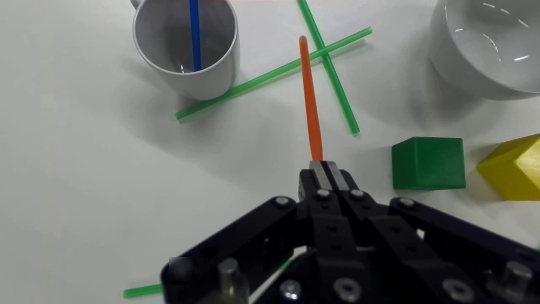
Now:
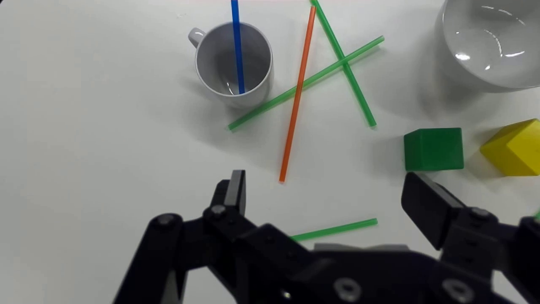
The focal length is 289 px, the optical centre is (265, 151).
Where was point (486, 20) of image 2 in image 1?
[483, 21]
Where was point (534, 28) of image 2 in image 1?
[536, 33]
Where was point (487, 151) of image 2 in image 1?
[485, 170]
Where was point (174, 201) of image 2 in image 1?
[97, 215]
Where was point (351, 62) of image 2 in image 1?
[332, 54]
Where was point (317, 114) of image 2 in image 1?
[290, 114]
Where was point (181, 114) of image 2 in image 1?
[118, 103]
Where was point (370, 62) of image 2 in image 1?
[355, 58]
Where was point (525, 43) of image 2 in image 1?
[525, 48]
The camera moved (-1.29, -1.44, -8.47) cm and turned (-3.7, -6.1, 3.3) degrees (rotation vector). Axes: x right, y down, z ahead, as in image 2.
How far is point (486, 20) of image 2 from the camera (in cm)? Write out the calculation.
Match in image 1: (483, 21)
Lens distortion: small
Without the rotation = (483, 21) rotated by (3.7, 6.1, -3.3) degrees = (535, -31)
Parallax in y = -31 - 20 = -51 px
Pixels from centre = -31 - 151 = -182 px
Depth = (focal length * move down - pixels from centre * move ahead) / parallax = (289 * (-1.44) - (-182) * (-8.47)) / (-51) = (-416.16 - 1541.54) / (-51) = -1957.7 / (-51) = 38.4 cm
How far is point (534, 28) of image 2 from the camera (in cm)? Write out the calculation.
Match in image 1: (536, 33)
Lens distortion: small
Without the rotation = (536, 33) rotated by (3.7, 6.1, -3.3) degrees = (602, -24)
Parallax in x = 602 - 534 = 68 px
Pixels from centre = 602 - 265 = 337 px
Depth = (focal length * move right - pixels from centre * move ahead) / parallax = (289 * (-1.29) - 337 * (-8.47)) / 68 = (-372.81 - (-2854.39)) / 68 = 2481.58 / 68 = 36.5 cm
